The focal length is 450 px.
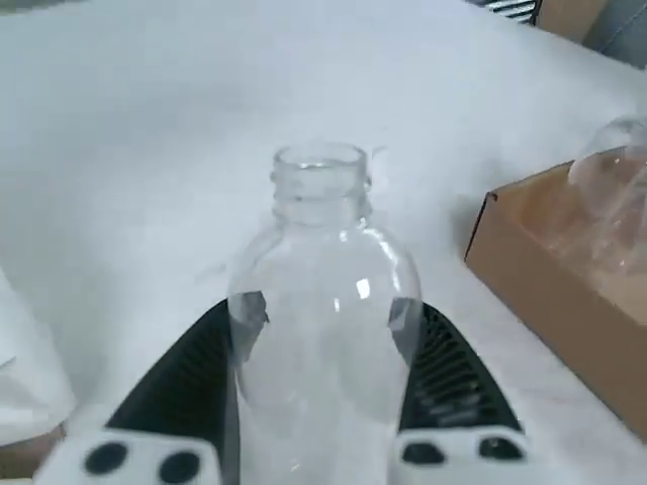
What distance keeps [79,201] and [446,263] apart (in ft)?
0.671

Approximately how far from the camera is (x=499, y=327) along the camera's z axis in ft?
0.707

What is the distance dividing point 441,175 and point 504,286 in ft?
0.304

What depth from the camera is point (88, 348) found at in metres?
0.198

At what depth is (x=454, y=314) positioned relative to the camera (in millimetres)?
219

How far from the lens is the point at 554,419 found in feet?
0.619

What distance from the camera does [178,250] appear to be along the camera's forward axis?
0.774ft

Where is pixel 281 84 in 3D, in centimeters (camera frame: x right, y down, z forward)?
(-3.9, -12.0, 34.6)

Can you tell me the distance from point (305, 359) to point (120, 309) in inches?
5.47

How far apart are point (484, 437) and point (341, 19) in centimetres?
42.4

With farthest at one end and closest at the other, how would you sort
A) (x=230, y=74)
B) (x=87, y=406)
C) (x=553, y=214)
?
(x=230, y=74) → (x=553, y=214) → (x=87, y=406)

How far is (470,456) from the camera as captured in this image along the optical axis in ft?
0.244

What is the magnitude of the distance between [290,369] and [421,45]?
1.193 feet

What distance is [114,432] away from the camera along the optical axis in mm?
77

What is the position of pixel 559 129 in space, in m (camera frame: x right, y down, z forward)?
(0.161, -0.081, 0.326)

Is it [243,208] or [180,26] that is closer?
[243,208]

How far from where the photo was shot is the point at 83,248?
0.767ft

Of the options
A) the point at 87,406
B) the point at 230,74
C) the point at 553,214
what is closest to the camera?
the point at 87,406

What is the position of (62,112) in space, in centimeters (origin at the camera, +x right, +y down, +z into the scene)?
(-18.3, -8.8, 30.9)

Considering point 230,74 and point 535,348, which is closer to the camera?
point 535,348

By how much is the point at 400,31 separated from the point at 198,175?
25.1cm

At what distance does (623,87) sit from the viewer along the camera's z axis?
1.228ft

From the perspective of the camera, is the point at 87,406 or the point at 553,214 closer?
the point at 87,406
